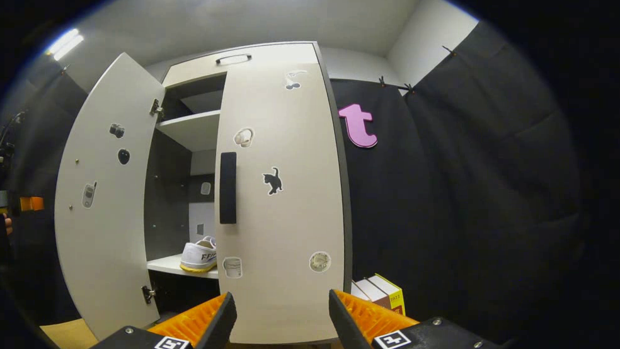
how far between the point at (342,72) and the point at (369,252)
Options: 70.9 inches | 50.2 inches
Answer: 70.9 inches
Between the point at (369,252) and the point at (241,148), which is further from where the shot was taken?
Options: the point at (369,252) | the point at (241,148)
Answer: the point at (369,252)
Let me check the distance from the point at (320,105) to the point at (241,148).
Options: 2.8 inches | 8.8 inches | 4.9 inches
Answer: 8.8 inches
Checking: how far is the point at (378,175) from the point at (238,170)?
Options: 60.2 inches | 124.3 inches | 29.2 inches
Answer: 29.2 inches
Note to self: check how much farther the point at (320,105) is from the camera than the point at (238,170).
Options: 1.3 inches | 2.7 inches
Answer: 2.7 inches
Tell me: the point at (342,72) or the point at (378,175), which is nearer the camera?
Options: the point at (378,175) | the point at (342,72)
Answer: the point at (378,175)
